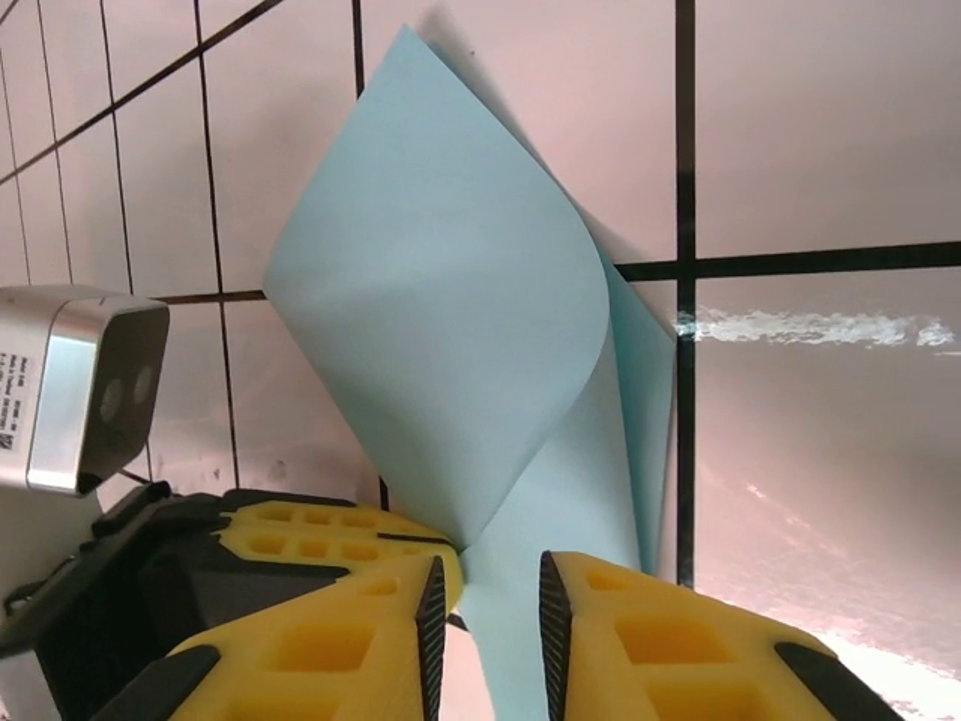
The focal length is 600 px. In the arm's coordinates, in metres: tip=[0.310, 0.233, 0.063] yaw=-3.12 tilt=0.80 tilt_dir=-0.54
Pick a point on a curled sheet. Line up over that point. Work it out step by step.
Curled sheet: pixel (442, 284)
Going straight down, the gripper lands at: (645, 504)
Offset right in the picture ~ -0.059 m
Offset up in the picture ~ 0.052 m
Picture right, in the arm's axes = (cos(yaw), sin(yaw)) = (cos(-3.12), sin(-3.12)) = (-1.000, -0.022)
Picture up, in the arm's axes = (-sin(yaw), cos(yaw)) = (0.022, -1.000)
Move = offset right * picture right + offset up * picture up = -0.059 * (-1.000, -0.022) + 0.052 * (0.022, -1.000) = (0.060, -0.051) m
Goal = tip + move = (0.310, 0.233) + (0.060, -0.051) = (0.370, 0.182) m
Length of the move = sqrt(0.060**2 + (-0.051)**2) = 0.079 m
Lined up to begin with (within 0.02 m)? 0.079 >= 0.02, so no
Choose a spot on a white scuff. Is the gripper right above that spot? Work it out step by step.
White scuff: pixel (759, 326)
Going straight down, the gripper lands at: (645, 504)
Offset right in the picture ~ 0.024 m
Offset up in the picture ~ 0.039 m
Picture right, in the arm's axes = (cos(yaw), sin(yaw)) = (cos(-3.12), sin(-3.12)) = (-1.000, -0.022)
Picture up, in the arm's axes = (-sin(yaw), cos(yaw)) = (0.022, -1.000)
Move = offset right * picture right + offset up * picture up = 0.024 * (-1.000, -0.022) + 0.039 * (0.022, -1.000) = (-0.023, -0.040) m
Goal = tip + move = (0.310, 0.233) + (-0.023, -0.040) = (0.287, 0.193) m
Length of the move = sqrt((-0.023)**2 + (-0.040)**2) = 0.046 m
Lined up (within 0.02 m)? 0.046 >= 0.02, so no
